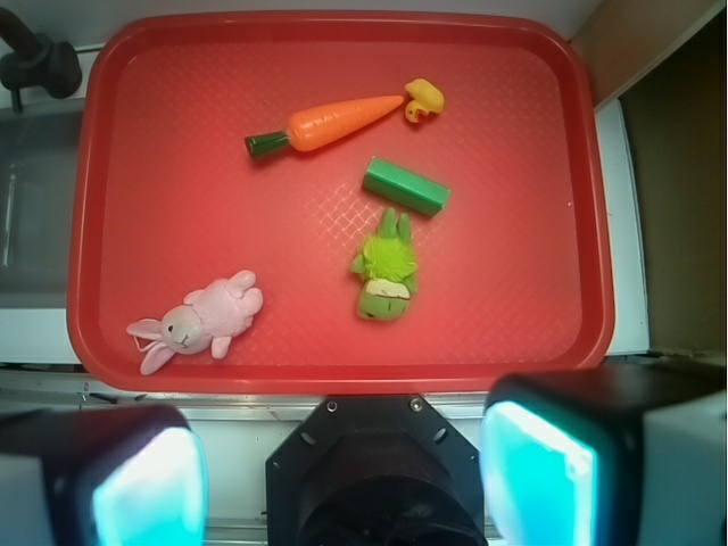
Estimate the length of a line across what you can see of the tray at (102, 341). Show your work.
Real size ≈ 40.8 cm
Edge pixels: (74, 203), (603, 203)
Size in pixels = 603 - 74 = 529 px
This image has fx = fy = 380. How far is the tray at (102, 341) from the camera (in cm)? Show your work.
Depth = focal length · real size / size in pixels = 380 · 40.8 / 529 = 29.3 cm
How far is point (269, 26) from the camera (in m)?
0.292
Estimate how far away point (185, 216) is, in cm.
28.5
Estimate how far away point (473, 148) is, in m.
0.300
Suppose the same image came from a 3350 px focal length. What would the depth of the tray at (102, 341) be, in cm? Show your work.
Depth = focal length · real size / size in pixels = 3350 · 40.8 / 529 = 258.4 cm
